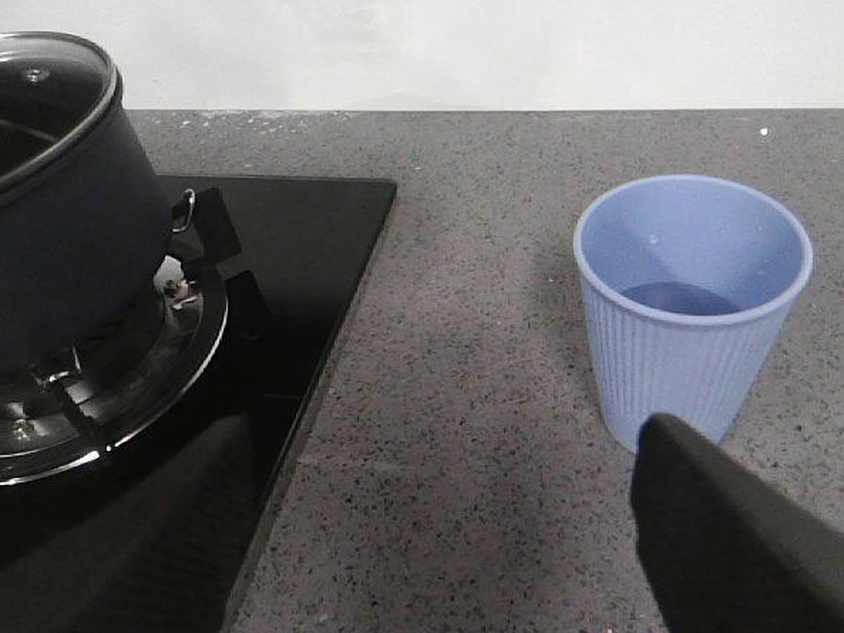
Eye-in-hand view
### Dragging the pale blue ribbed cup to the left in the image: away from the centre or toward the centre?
toward the centre

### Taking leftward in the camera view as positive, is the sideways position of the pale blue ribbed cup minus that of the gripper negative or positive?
negative

